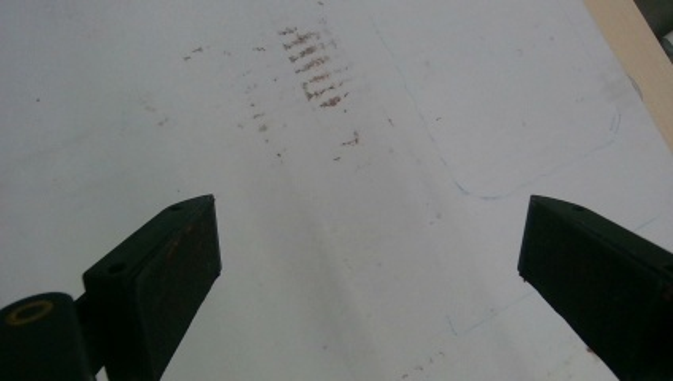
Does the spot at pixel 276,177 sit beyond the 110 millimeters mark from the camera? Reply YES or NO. YES
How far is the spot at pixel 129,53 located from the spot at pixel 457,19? The distance is about 261 millimeters.
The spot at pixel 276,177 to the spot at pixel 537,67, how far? About 243 millimeters apart.
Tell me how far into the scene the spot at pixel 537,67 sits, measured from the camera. About 297 millimeters.
